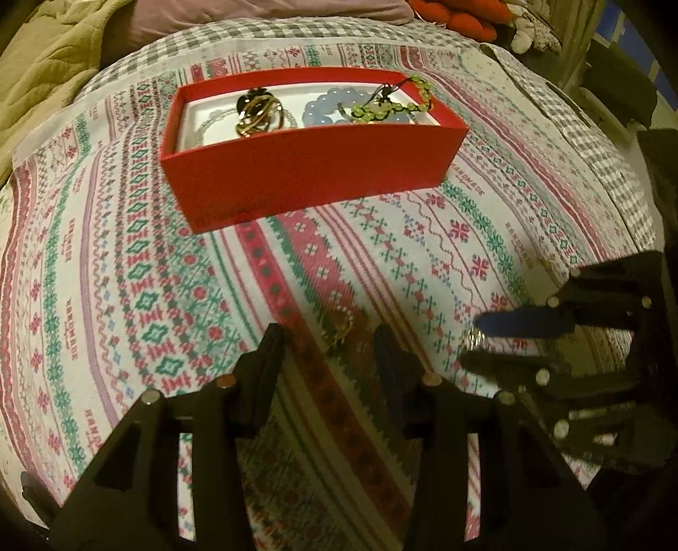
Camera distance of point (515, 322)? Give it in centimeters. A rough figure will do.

11 cm from the camera.

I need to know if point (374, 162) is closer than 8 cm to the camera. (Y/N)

N

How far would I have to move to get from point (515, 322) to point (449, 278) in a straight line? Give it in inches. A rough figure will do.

Close to 2 in.

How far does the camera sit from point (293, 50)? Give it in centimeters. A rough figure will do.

The camera is 25 cm from point (293, 50).

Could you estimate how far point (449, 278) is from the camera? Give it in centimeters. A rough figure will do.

Roughly 14 cm.

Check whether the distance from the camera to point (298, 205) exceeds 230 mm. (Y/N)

N

